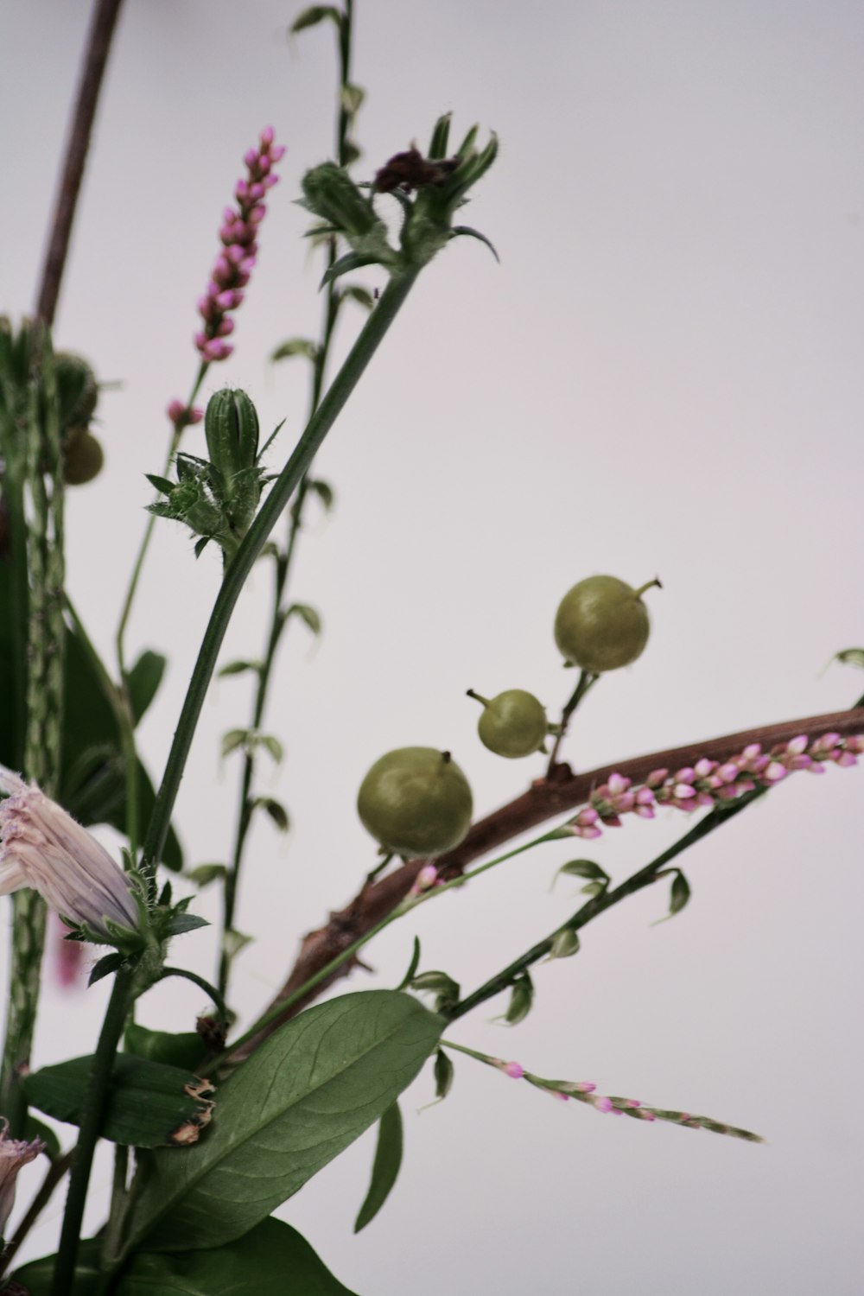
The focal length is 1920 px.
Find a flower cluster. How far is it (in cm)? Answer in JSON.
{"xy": [613, 1103], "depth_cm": 26.2}
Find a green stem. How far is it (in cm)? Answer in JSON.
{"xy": [257, 546], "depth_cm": 23.5}
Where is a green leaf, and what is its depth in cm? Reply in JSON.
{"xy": [287, 1117], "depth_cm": 27.1}
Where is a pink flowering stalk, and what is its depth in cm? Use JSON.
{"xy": [238, 250], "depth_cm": 29.7}
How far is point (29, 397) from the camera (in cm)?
31.6
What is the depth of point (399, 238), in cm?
22.8
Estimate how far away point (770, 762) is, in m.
0.274
